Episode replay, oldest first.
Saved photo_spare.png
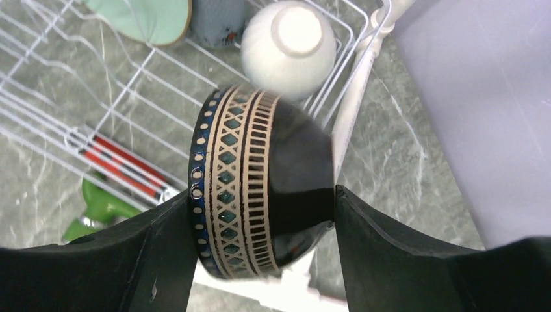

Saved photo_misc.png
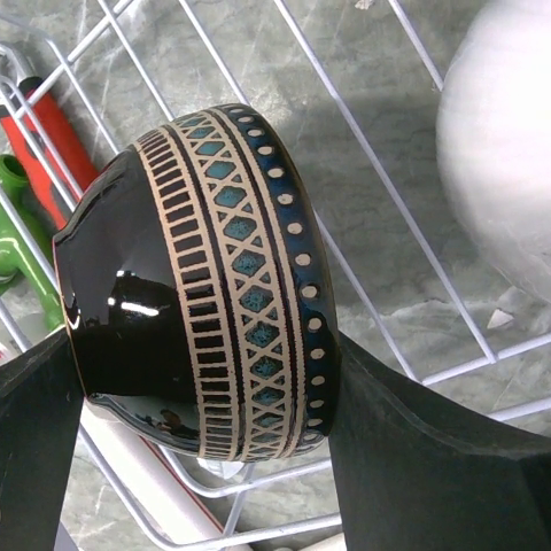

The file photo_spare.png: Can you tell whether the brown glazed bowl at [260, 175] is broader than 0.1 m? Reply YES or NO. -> NO
